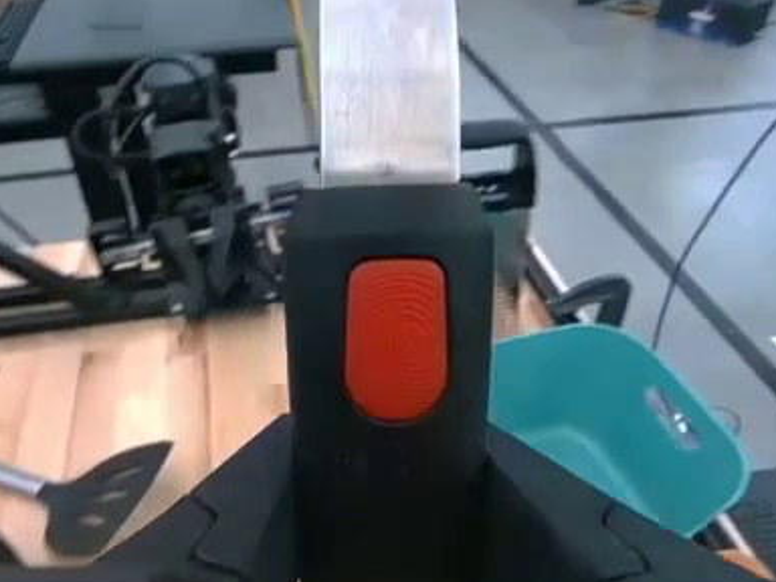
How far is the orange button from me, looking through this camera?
About 3 inches.

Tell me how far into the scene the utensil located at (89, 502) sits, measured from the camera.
About 22 inches.

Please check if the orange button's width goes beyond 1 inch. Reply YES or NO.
NO.

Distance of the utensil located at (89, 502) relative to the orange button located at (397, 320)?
About 22 inches.

